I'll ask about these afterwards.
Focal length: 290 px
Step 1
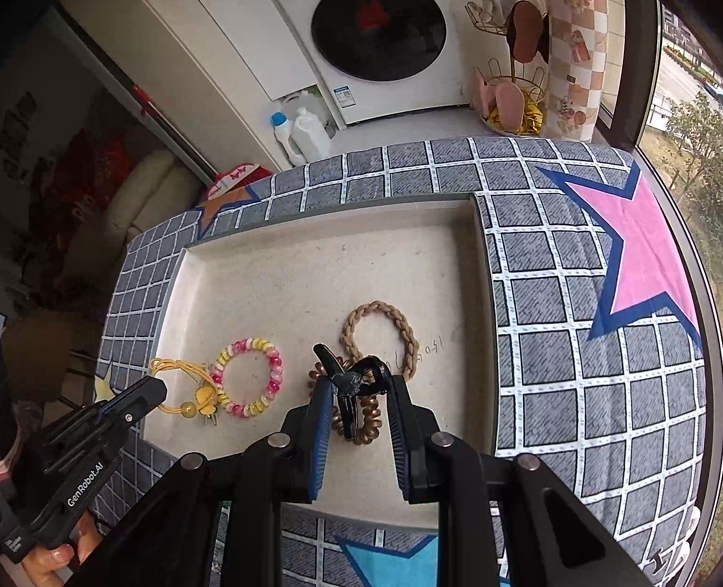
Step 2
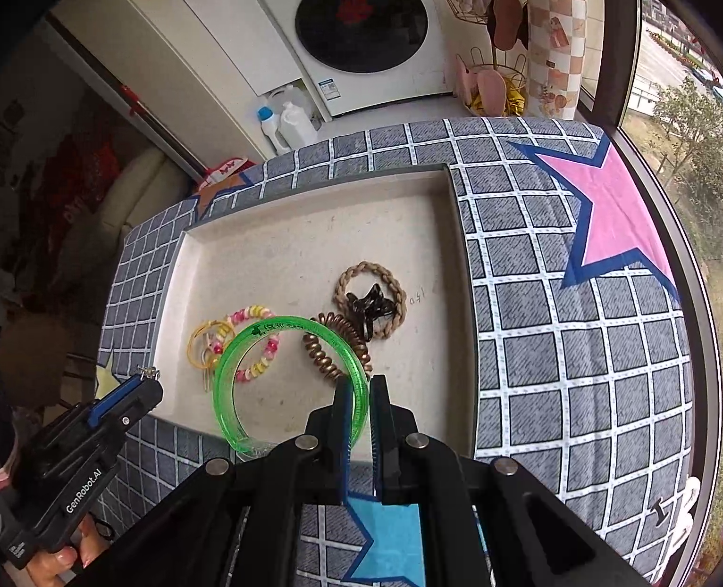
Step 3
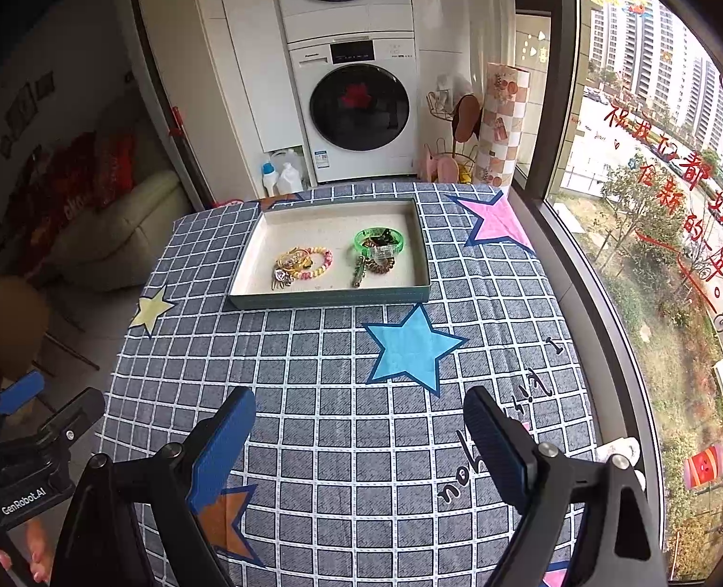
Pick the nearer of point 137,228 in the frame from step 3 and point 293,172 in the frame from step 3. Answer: point 137,228 in the frame from step 3
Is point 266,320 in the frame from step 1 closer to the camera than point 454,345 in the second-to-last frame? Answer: no
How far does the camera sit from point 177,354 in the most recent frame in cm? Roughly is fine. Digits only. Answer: 38
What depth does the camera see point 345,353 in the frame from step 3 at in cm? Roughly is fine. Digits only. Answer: 36
